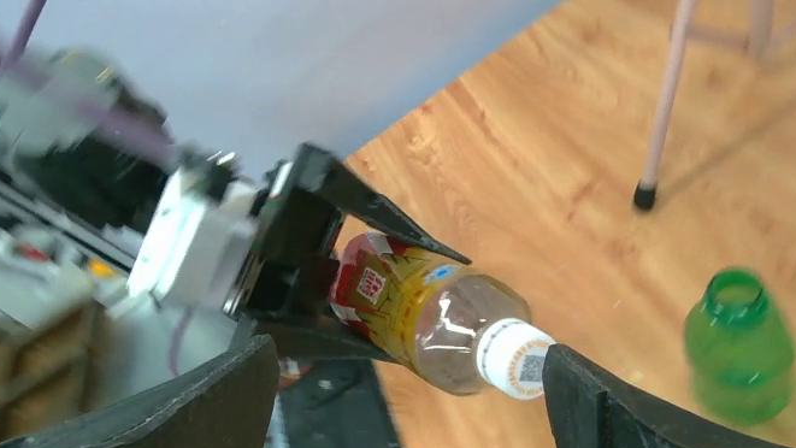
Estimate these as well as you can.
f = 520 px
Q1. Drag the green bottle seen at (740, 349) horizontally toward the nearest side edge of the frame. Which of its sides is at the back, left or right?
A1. left

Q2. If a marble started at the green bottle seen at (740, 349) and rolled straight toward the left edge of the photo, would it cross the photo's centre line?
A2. yes

